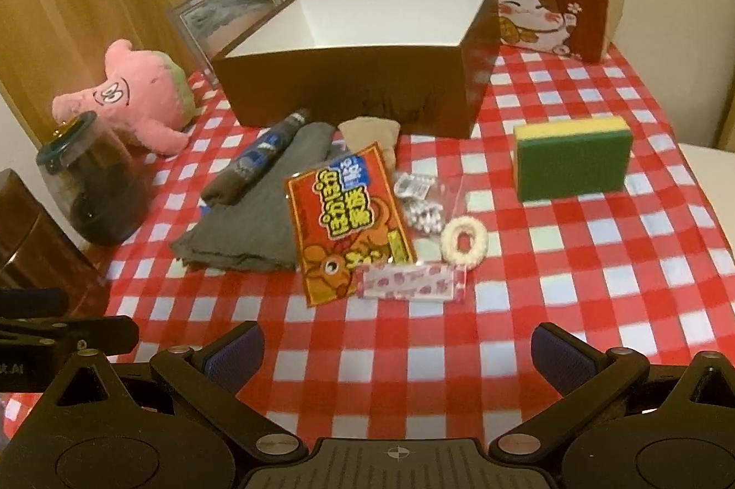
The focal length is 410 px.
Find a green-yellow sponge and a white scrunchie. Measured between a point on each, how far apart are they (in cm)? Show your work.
Green-yellow sponge: pixel (578, 157), depth ≈ 34.7 cm
White scrunchie: pixel (464, 224), depth ≈ 36.1 cm
Gap in the image plane ≈ 12.2 cm
Depth gap = 36.1 - 34.7 = 1.4 cm
Distance = sqrt(gap in the image plane^2 + depth gap^2) = sqrt(12.2^2 + 1.4^2) = 12.3 cm
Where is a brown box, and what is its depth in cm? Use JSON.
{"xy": [403, 50], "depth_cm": 39.3}
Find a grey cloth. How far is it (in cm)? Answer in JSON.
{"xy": [250, 234], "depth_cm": 38.8}
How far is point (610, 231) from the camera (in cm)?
34.4
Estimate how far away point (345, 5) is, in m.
0.622
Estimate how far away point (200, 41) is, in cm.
63.9
